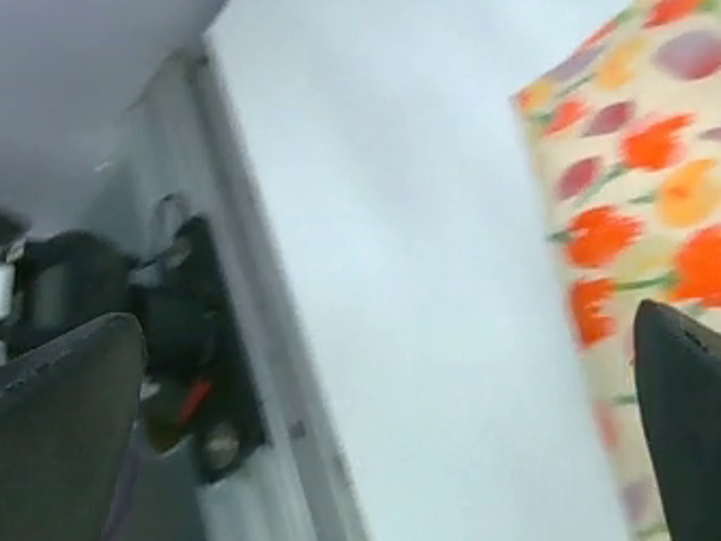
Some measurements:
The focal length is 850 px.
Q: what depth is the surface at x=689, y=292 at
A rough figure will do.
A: 31 cm
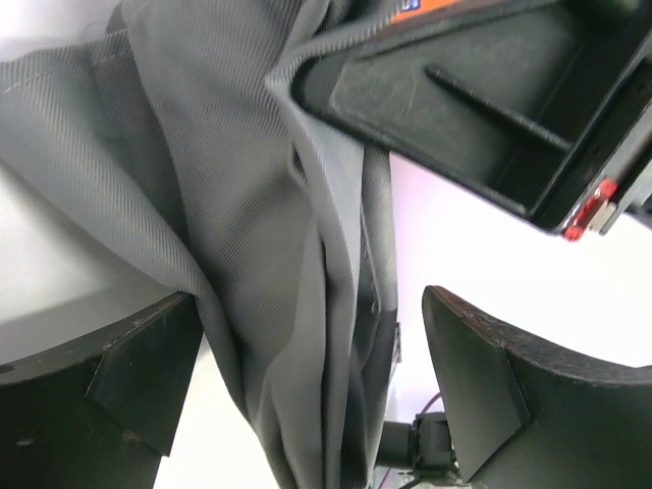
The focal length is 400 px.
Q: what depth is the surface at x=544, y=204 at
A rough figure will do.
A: 12 cm
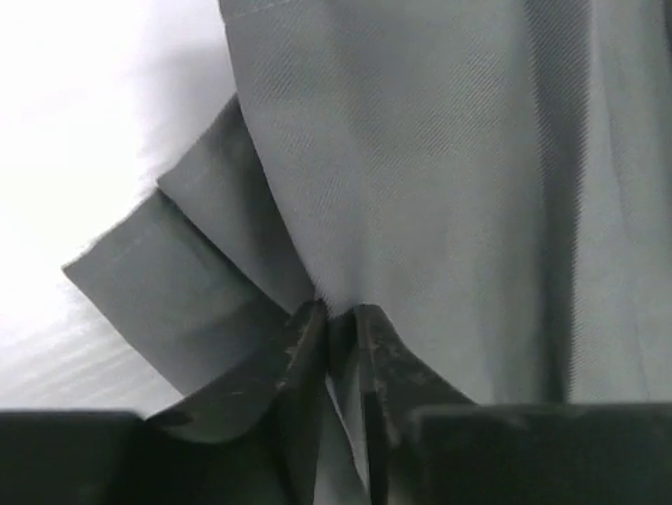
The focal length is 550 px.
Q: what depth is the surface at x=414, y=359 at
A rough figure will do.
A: 10 cm
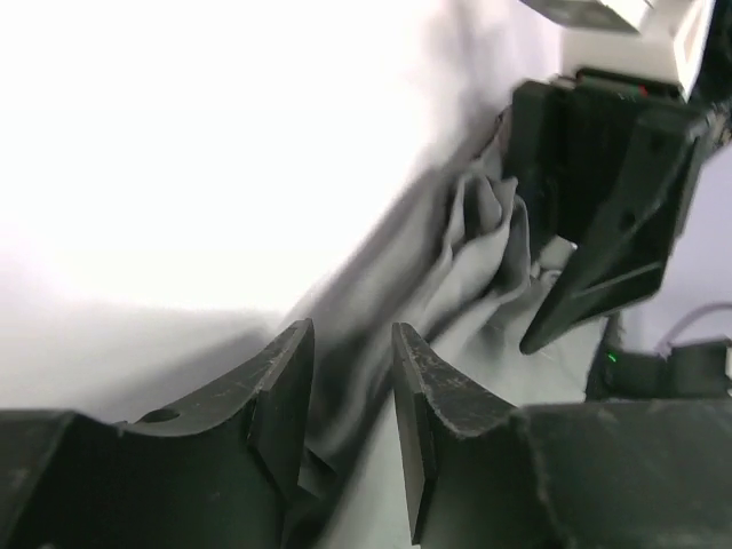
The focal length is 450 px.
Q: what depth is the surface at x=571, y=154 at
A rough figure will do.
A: 24 cm
